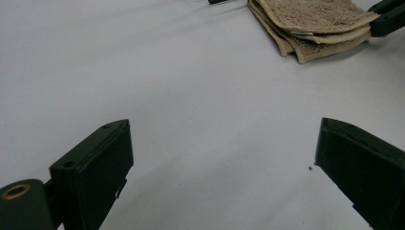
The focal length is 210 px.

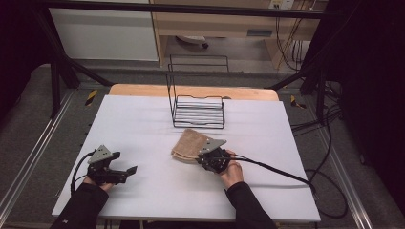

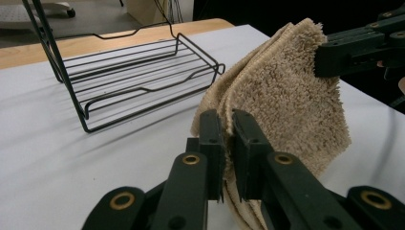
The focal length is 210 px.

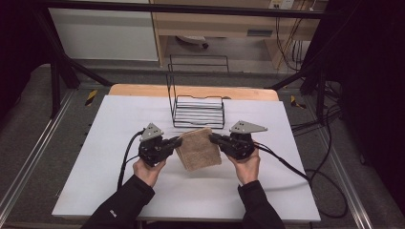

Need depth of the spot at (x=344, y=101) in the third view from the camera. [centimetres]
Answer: It's roughly 38.3 cm from the lens.
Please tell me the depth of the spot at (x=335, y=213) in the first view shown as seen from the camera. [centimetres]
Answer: Looks like 12.0 cm.
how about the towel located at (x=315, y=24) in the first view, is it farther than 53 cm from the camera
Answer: no
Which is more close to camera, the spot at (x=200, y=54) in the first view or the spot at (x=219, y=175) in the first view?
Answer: The spot at (x=219, y=175) in the first view, I think.
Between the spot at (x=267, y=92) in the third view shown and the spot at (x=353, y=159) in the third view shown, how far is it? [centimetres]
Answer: 25.0 cm or so.
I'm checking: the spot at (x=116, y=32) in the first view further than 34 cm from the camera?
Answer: no
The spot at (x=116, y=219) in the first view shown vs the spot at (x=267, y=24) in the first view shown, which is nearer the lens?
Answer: The spot at (x=116, y=219) in the first view shown is in front.
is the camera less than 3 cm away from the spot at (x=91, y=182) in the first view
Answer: no
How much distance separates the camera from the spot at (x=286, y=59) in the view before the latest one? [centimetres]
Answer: Looks like 12.6 cm.
